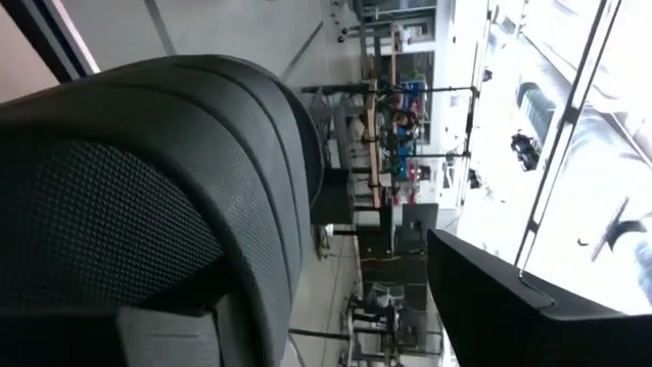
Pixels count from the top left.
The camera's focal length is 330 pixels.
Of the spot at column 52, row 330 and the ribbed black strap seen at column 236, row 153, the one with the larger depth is the ribbed black strap seen at column 236, row 153.
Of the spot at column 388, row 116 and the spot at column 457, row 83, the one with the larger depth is the spot at column 457, row 83.
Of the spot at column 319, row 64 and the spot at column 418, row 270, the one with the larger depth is the spot at column 418, row 270.
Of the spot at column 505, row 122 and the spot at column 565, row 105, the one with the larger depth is the spot at column 505, row 122.
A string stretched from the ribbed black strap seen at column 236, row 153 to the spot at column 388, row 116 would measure 4.0 m.
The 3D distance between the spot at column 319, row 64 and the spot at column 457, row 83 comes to 1.9 m.
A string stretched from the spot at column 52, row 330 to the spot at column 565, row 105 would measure 3.5 m.
